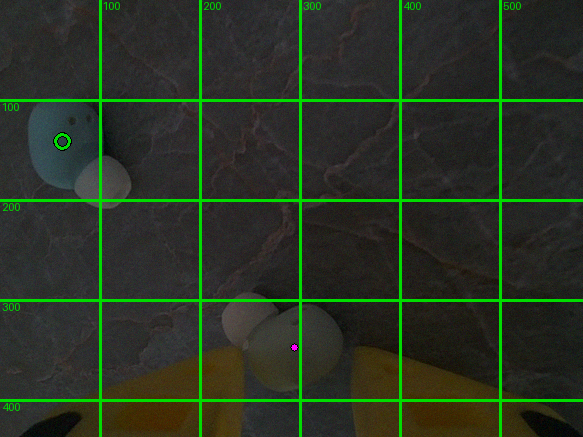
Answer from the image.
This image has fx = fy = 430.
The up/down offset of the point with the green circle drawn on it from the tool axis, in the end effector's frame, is 1.7 inches up.
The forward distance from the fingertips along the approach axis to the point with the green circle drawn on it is 0.8 inches.
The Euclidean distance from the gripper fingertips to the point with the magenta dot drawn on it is 0.4 inches.
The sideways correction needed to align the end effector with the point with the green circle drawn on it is 2.0 inches to the left.
